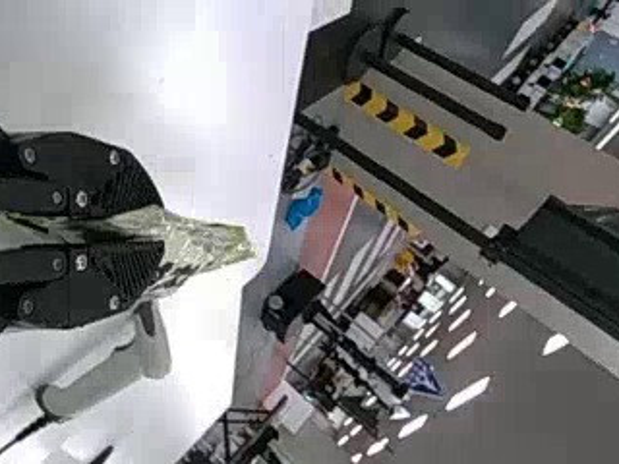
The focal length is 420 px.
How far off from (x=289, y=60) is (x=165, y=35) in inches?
7.10

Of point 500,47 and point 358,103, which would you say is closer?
point 358,103

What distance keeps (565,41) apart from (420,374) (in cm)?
858.5

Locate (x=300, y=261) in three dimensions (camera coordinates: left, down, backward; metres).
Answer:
(0.088, 0.292, -4.105)

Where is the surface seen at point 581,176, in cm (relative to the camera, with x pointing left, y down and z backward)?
(-148.8, -30.3, -232.9)

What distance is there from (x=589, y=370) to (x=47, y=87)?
493.3 cm

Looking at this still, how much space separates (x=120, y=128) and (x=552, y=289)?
149.8 cm

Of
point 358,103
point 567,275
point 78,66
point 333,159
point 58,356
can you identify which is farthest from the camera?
point 333,159

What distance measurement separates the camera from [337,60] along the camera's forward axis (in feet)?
7.188

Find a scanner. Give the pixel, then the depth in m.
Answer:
(118, 372), 0.483 m

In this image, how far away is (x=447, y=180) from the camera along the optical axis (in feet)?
7.836

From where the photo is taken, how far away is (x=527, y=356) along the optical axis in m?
5.571

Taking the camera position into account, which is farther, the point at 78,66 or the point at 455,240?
the point at 455,240

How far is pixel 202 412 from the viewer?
145.0cm

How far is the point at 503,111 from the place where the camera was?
2.641 meters

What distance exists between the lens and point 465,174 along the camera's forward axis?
2.309 meters

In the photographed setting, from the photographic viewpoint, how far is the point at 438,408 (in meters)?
7.409

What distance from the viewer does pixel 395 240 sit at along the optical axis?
907.4cm
